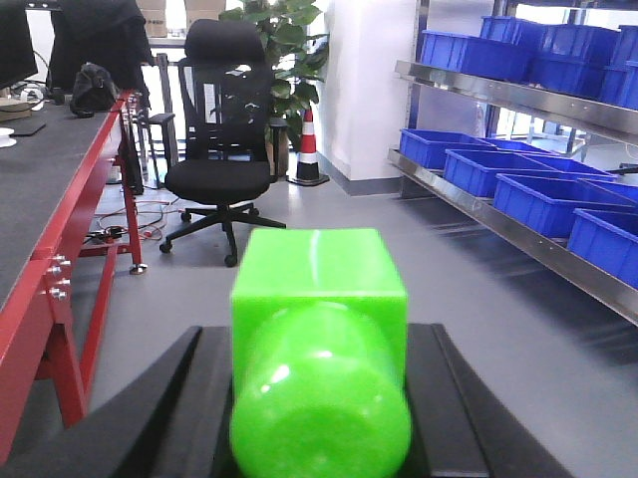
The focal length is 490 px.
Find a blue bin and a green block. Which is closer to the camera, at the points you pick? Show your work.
Blue bin: pixel (603, 238), depth: about 162.1 cm
Green block: pixel (320, 298), depth: about 8.6 cm
Compare the depths: 8.6 < 162.1
Closer: green block
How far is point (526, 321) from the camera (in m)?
1.980
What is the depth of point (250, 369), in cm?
8.0
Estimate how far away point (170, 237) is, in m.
2.405
